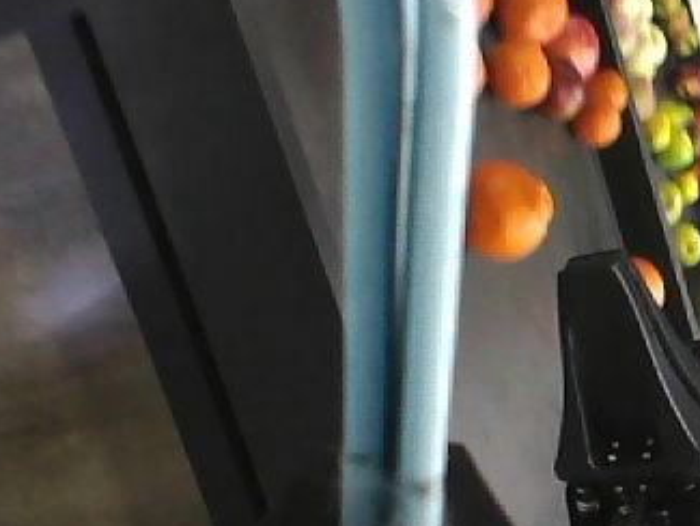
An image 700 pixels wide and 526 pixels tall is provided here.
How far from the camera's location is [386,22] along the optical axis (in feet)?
0.277

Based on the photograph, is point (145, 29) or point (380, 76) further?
point (145, 29)

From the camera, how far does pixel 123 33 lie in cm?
68.2

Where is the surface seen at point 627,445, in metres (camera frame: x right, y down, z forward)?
(0.094, 0.061, 0.357)

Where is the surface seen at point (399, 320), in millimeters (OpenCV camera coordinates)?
(4, 5, 89)

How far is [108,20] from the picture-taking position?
2.239 feet

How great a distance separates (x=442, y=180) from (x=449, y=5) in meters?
0.014

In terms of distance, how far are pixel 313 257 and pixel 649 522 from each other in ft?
1.015

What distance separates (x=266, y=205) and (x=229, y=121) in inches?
2.26

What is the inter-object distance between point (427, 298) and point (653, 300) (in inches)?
11.38

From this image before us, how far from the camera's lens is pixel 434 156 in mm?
86

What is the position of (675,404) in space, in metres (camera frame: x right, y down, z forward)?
(0.107, 0.046, 0.347)

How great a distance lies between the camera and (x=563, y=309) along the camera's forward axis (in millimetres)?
361

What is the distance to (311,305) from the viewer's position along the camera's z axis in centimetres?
62.9

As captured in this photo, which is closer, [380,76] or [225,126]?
[380,76]

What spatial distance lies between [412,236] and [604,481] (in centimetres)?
29.1

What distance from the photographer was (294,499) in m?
0.100

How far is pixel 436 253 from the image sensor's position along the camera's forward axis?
0.088 metres

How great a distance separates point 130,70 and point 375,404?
62.8cm

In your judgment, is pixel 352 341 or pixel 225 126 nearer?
pixel 352 341

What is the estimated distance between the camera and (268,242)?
2.152 ft
